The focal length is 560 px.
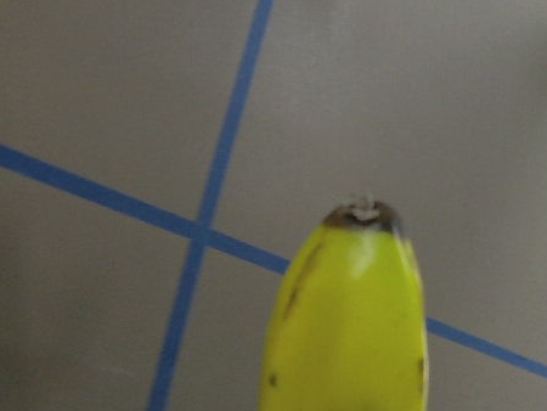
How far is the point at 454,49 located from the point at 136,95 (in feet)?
0.906

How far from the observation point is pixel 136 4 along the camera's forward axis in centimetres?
30.9

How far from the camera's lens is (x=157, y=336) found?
0.967 feet

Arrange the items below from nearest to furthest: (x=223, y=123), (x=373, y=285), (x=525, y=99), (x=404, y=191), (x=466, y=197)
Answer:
(x=373, y=285), (x=223, y=123), (x=404, y=191), (x=466, y=197), (x=525, y=99)

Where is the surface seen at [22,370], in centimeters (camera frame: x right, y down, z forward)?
(-11.5, 7.6, 25.8)

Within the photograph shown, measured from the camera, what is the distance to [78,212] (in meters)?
0.279

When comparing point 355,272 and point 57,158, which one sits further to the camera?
point 57,158

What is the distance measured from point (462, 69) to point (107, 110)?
0.980ft

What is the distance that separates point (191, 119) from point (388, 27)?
7.21 inches

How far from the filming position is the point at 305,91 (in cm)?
36.7

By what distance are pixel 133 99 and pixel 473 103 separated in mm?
290

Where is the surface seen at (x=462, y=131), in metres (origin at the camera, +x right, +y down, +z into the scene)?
(0.151, -0.059, 0.452)

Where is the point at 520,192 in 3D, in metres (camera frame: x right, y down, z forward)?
(0.213, -0.011, 0.487)

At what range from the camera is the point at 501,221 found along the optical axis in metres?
0.467

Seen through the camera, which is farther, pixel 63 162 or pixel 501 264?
pixel 501 264

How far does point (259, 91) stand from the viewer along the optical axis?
1.138 feet

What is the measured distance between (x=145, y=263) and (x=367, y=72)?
21.1 cm

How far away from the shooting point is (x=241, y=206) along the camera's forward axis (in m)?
0.331

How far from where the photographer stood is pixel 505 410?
1.453ft

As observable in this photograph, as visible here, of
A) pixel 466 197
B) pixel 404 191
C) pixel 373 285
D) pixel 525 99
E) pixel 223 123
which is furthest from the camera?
pixel 525 99

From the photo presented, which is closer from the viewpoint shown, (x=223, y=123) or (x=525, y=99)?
(x=223, y=123)

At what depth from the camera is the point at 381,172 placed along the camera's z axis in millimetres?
397

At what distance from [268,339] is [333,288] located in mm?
21
